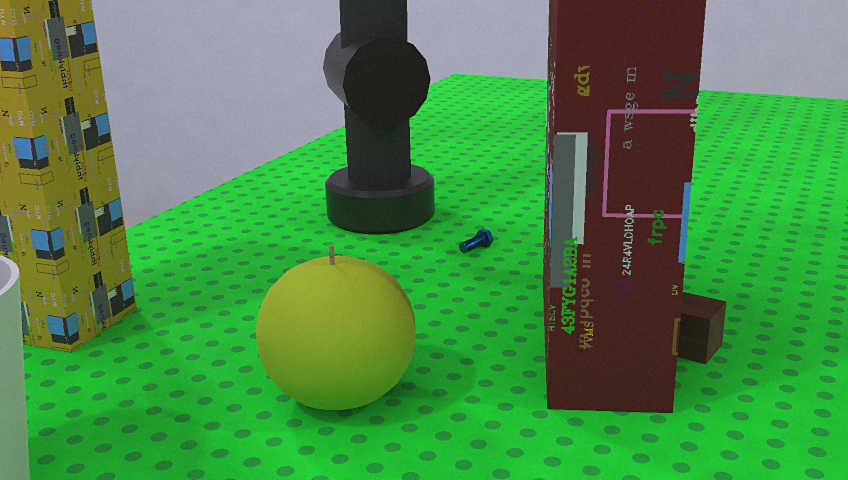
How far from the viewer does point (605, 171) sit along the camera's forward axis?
438 millimetres

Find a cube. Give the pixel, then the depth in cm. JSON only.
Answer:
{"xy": [700, 327], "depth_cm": 52.2}

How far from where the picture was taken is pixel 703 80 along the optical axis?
282.8cm

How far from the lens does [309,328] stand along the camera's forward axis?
1.482 feet

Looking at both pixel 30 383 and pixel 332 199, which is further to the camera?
pixel 332 199

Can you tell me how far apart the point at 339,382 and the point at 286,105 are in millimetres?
2671

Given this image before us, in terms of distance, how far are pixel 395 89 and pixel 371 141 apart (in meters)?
0.046

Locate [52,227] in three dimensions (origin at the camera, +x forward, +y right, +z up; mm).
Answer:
(531, -209, 7)

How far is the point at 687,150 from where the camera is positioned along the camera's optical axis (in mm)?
430

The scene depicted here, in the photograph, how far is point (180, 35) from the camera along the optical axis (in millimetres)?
3016

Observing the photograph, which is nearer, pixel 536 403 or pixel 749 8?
pixel 536 403

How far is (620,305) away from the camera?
46.1 cm

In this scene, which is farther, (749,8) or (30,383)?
(749,8)

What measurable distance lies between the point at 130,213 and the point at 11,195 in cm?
285.3

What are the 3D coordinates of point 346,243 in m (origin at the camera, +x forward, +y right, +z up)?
(0.714, -0.059, -0.003)

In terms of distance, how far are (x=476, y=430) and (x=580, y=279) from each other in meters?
0.091

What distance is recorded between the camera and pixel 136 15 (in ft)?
9.886

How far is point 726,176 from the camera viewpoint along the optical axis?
0.846m
